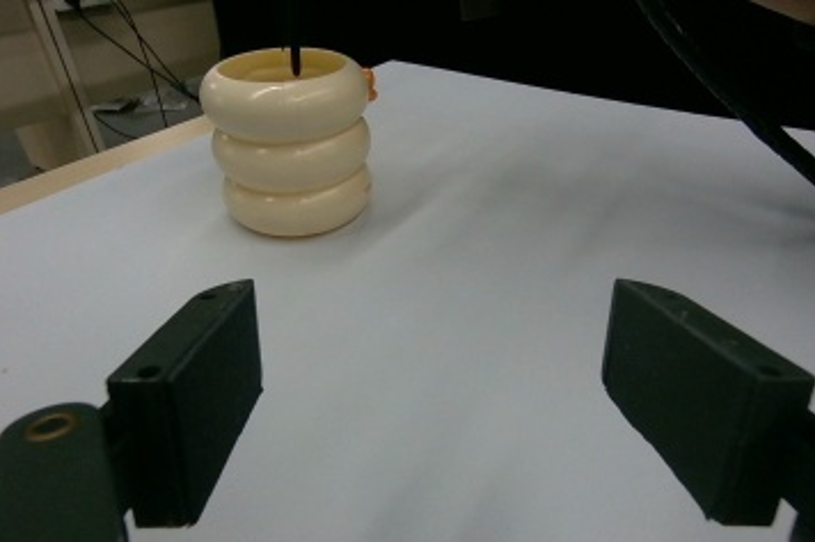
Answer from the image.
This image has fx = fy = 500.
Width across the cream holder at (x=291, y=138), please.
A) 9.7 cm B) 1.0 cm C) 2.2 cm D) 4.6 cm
A) 9.7 cm
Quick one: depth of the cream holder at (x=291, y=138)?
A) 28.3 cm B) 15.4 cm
A) 28.3 cm
